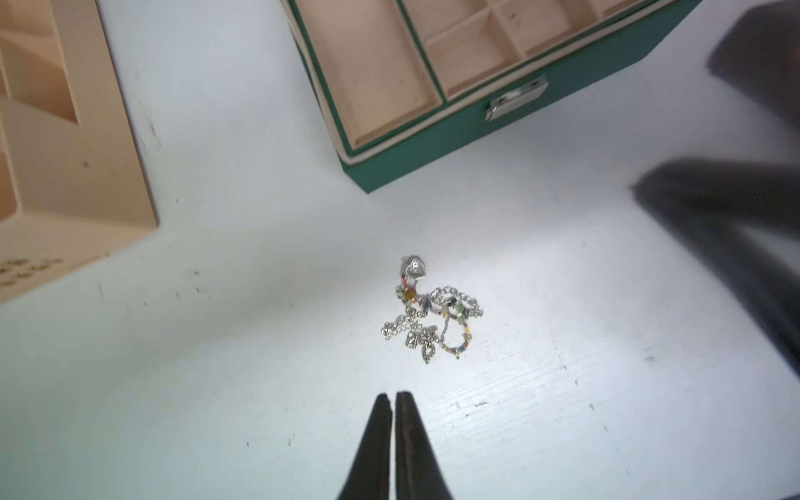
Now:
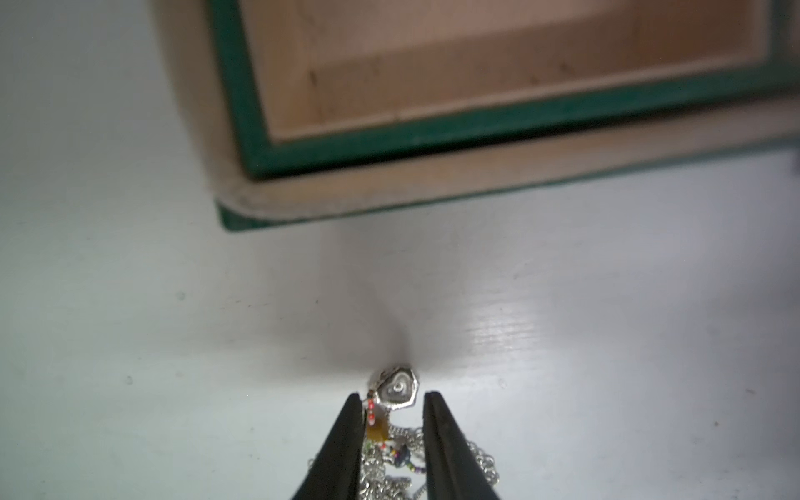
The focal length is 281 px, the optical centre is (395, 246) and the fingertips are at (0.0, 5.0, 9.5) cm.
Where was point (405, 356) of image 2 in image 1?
[415, 251]
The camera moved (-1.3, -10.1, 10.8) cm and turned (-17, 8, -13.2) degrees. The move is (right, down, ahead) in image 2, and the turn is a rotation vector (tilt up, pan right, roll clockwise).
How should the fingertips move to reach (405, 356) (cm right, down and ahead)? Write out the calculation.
Match in image 1: (415, 251)
Lens distortion: small
Without the rotation = (415, 251) rotated by (17, -8, 13.2) degrees = (384, 166)
Parallax in y = 166 − 356 = -190 px
Pixels from centre = 166 − 246 = -80 px
Depth = (focal length × move down − pixels from centre × move ahead) ÷ parallax = (281 × (-10.1) − (-80) × 10.8) ÷ (-190) = (-2838.1 − (-864)) ÷ (-190) = -1974.1 ÷ (-190) = 10.4 cm
Right of the camera ≈ 0.4 cm
Down from the camera ≈ 3.8 cm
Offset = (right, down, depth) − fingertips = (0.4, 3.8, 10.4) − (0.0, 5.0, 9.5) = (0.4, -1.2, 0.9) cm
Between the fingers? maybe
